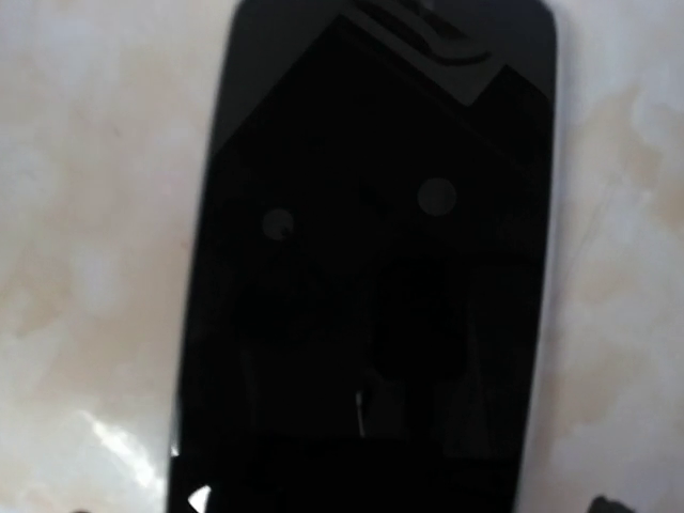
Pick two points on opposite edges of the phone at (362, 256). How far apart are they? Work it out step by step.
Actual size ~ 6.9 cm
Opposite edges: (197, 240), (543, 274)
Apparent size = sqrt((543 - 197)**2 + (274 - 240)**2) = 348 px
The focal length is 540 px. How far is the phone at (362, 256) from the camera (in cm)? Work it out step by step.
Distance = focal length * actual size / apparent size = 540 * 6.9 / 348 = 10.7 cm
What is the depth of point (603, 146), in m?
0.108
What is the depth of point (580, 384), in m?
0.104
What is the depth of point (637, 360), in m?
0.103
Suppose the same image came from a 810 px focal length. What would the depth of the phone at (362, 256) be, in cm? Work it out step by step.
Distance = focal length * actual size / apparent size = 810 * 6.9 / 348 = 16.1 cm
